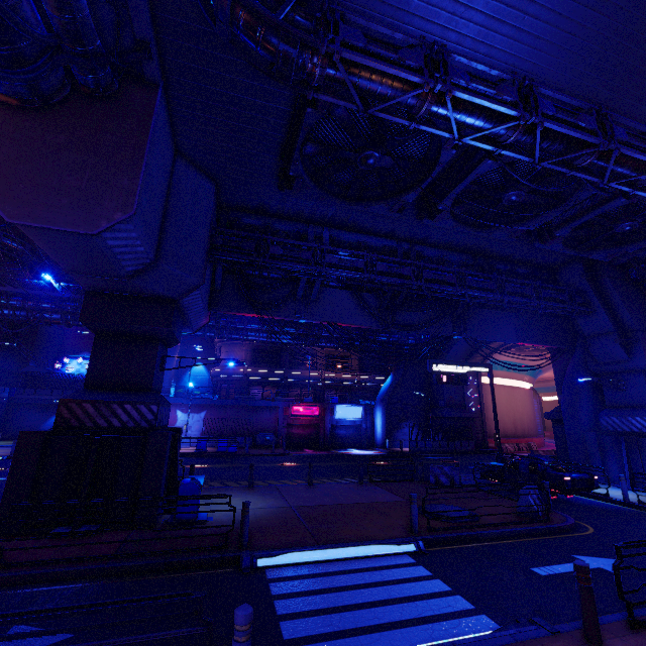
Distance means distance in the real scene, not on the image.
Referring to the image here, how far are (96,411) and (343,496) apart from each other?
1010cm

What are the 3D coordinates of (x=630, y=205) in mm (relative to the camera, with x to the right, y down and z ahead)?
(12489, -4778, 13125)

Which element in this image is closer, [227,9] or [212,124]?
[227,9]

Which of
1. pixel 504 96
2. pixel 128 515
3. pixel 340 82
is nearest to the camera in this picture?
pixel 340 82

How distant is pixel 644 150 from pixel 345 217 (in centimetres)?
1045

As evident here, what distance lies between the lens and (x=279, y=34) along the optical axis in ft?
20.4

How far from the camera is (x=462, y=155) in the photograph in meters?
11.5

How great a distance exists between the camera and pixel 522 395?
140 ft

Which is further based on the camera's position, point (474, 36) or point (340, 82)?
point (474, 36)

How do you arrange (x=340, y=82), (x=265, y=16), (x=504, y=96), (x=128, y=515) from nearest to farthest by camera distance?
(x=265, y=16) < (x=340, y=82) < (x=504, y=96) < (x=128, y=515)

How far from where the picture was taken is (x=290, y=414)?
3531 cm

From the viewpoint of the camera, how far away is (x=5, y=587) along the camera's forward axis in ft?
21.6

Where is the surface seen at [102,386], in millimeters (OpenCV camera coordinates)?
(-7666, 2193, 11227)

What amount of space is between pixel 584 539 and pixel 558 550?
1772mm

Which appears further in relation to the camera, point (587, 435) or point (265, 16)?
point (587, 435)

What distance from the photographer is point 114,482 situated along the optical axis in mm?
9836

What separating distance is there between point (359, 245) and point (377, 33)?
33.2ft

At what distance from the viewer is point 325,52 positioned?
639 cm

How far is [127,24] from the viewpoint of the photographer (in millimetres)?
7863

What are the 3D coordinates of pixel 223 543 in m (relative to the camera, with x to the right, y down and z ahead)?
(-2.54, 5.63, 8.25)

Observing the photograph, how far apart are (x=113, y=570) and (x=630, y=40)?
1782 centimetres

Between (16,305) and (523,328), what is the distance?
38.7 m

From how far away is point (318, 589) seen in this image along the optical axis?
6.82m
